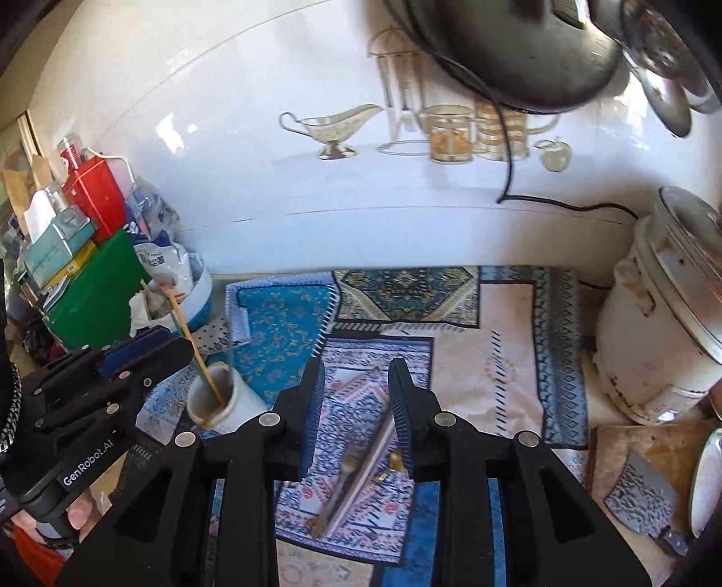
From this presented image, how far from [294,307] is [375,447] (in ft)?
0.989

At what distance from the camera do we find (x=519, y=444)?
0.202 ft

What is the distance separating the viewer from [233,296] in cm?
53.1

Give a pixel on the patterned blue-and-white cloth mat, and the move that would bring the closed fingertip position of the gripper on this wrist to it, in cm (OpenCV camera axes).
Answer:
(515, 361), offset (23.9, 5.7, 22.7)

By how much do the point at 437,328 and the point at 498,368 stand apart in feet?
0.376

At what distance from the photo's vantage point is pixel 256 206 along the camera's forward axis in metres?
0.420

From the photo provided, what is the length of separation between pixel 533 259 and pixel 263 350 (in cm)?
47.3

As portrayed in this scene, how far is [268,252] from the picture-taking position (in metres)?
0.494

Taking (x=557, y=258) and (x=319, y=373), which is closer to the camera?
(x=319, y=373)

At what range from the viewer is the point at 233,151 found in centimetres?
34.7

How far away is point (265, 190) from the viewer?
1.291 feet

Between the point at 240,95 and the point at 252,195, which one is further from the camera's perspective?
the point at 252,195

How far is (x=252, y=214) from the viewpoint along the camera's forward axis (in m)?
0.433

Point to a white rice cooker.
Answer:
[664, 329]

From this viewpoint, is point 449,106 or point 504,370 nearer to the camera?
point 449,106

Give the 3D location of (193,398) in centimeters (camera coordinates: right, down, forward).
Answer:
(-22.0, 13.8, 32.1)

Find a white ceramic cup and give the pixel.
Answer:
(221, 401)

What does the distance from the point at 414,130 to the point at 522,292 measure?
0.968 ft

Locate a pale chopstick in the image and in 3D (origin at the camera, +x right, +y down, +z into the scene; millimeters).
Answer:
(365,473), at (16, 217, 296)

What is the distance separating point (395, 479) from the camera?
0.942 feet

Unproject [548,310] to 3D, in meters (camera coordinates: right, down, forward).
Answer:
(0.301, 0.019, 0.354)
